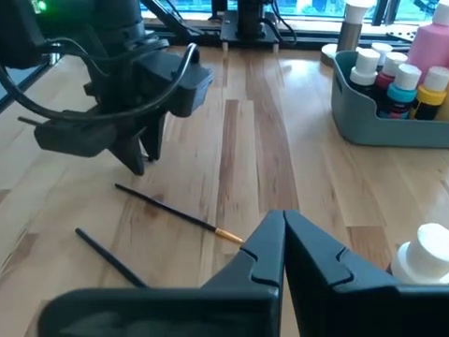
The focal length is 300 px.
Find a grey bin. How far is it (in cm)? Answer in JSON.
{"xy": [369, 130], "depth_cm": 38.4}
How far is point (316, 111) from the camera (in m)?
0.47
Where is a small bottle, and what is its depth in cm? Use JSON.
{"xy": [427, 102], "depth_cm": 37.6}
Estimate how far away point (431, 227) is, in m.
0.19
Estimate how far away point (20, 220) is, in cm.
29.1
